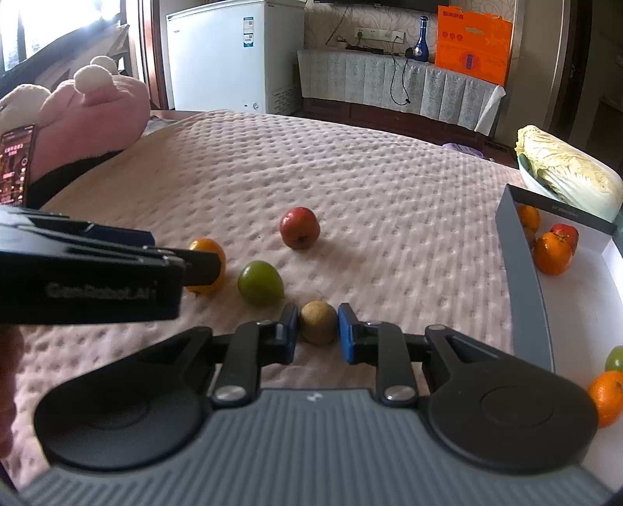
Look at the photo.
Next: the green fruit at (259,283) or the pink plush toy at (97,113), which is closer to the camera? The green fruit.
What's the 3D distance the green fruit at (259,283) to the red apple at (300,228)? 0.057 m.
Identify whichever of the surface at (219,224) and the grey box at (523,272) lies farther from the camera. The surface at (219,224).
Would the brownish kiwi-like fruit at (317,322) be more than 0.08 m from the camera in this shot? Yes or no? Yes.
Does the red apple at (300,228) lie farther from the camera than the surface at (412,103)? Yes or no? No.
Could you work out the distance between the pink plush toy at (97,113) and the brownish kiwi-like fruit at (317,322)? 0.411 m.
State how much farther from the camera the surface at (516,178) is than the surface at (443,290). 0.154 m.
